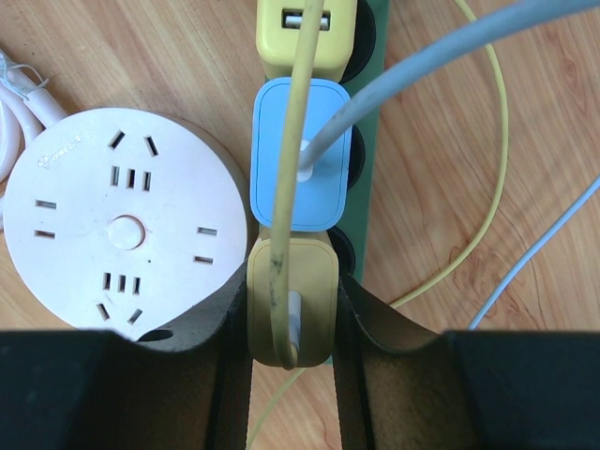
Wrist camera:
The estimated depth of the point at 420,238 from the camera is 18 centimeters.
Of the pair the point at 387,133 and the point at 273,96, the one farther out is the point at 387,133.
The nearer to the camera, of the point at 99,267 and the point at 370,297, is the point at 370,297.
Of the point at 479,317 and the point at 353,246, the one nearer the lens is the point at 353,246.
